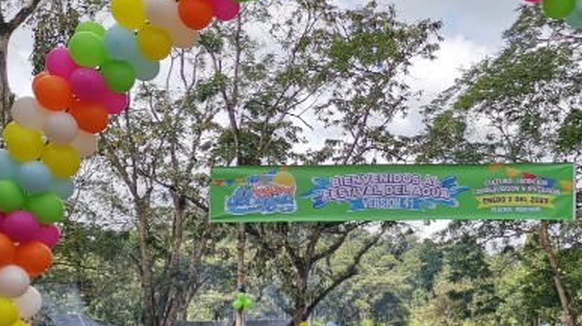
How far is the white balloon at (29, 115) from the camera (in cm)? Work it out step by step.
Endpoints: (11, 106), (46, 118)
Real span ≈ 28.1 cm
Apparent span = √((46 - 11)² + (118 - 106)²) = 37 px
Focal length ≈ 720 px
Depth = focal length × real span / apparent span = 720 × 28.1 / 37 = 546.8 cm
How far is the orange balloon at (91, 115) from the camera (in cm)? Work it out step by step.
Endpoints: (68, 112), (108, 112)
Real span ≈ 32.1 cm
Apparent span = 108 - 68 = 40 px
Depth = focal length × real span / apparent span = 720 × 32.1 / 40 = 577.8 cm
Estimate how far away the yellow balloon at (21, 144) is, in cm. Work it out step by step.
Endpoints: (3, 142), (44, 142)
Real span ≈ 30.9 cm
Apparent span = 44 - 3 = 41 px
Depth = focal length × real span / apparent span = 720 × 30.9 / 41 = 542.6 cm
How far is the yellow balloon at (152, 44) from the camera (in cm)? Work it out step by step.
Endpoints: (154, 25), (154, 61)
Real span ≈ 27.9 cm
Apparent span = 61 - 25 = 36 px
Depth = focal length × real span / apparent span = 720 × 27.9 / 36 = 558.0 cm
